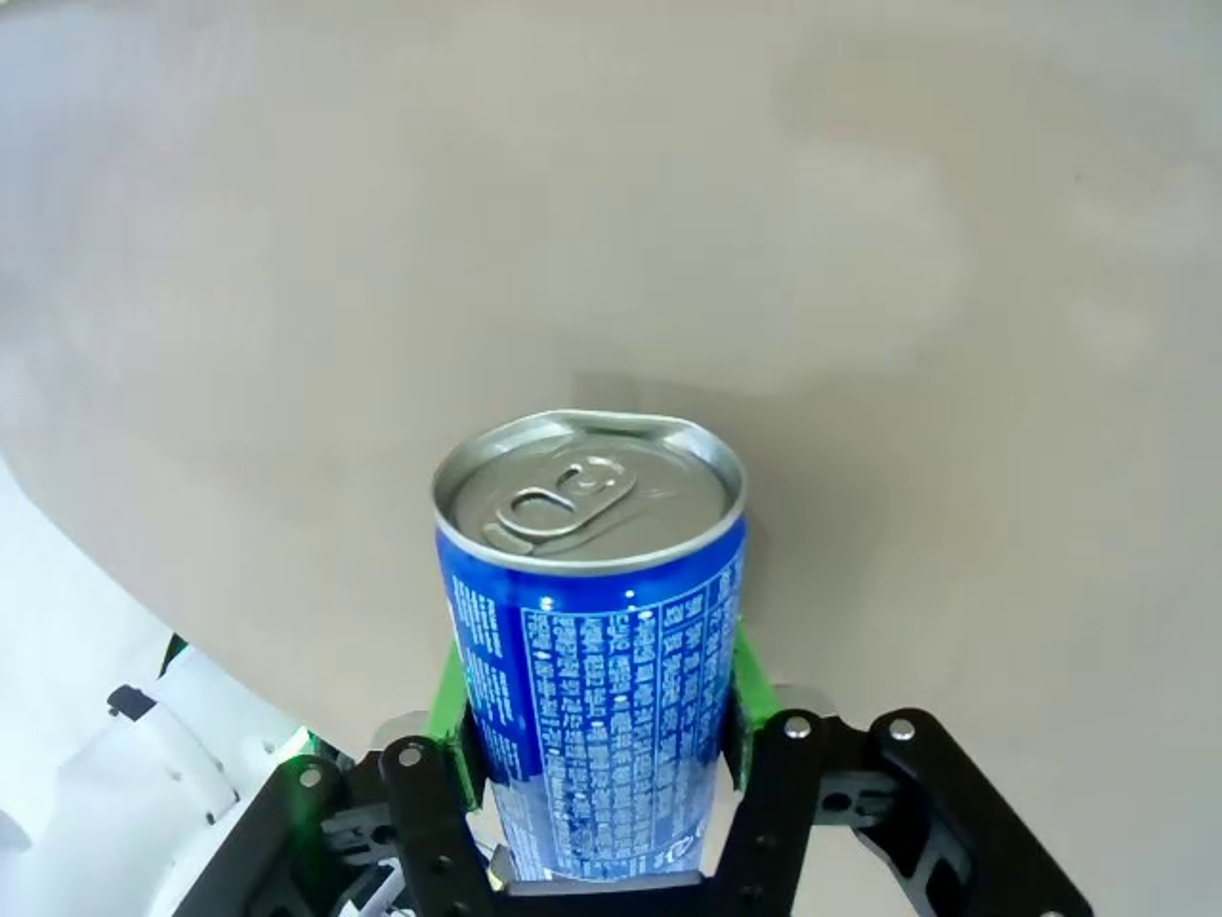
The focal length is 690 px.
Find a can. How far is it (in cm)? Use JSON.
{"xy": [594, 631], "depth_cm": 9.8}
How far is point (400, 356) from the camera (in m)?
0.177
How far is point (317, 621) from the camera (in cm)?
25.3
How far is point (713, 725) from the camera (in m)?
0.118
